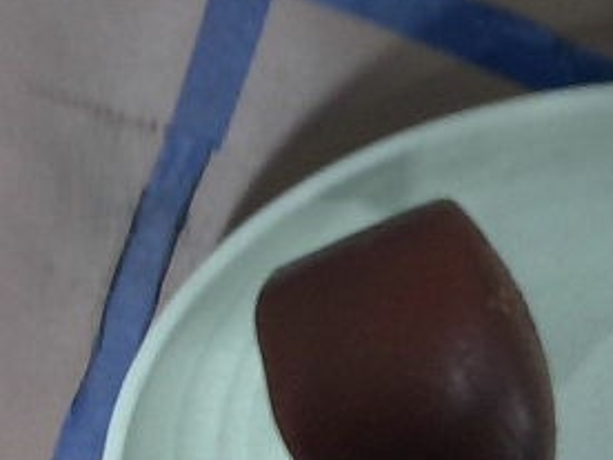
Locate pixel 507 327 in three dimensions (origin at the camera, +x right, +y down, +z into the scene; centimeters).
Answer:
(2.7, 1.3, 13.9)

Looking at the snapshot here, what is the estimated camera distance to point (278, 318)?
0.484 ft

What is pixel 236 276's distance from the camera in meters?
0.170

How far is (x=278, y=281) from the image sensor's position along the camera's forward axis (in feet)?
0.495

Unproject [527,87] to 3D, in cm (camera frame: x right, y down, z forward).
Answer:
(3.6, -2.3, 16.4)

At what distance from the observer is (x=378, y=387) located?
0.138 m

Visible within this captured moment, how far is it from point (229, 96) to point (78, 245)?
0.046 metres

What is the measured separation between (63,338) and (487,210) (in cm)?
9.2

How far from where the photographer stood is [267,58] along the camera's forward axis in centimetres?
17.0

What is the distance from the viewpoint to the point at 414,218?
0.480ft

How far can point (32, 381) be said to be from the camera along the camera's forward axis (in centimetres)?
21.9

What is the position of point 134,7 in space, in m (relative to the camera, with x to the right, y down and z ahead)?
(-0.029, -0.037, 0.171)

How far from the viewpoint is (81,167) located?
18.9cm

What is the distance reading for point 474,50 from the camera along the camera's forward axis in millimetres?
162
